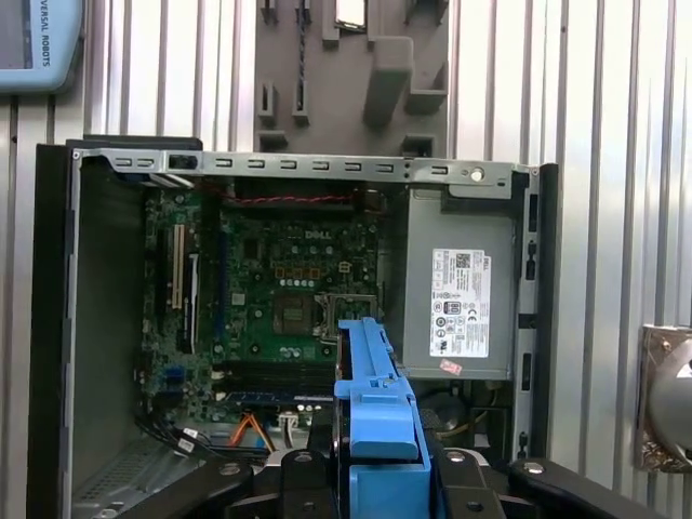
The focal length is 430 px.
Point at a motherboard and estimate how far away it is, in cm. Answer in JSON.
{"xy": [251, 287], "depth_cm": 44.7}
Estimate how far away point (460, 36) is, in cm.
46.8
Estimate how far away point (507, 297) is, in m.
0.308
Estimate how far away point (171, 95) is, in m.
0.465
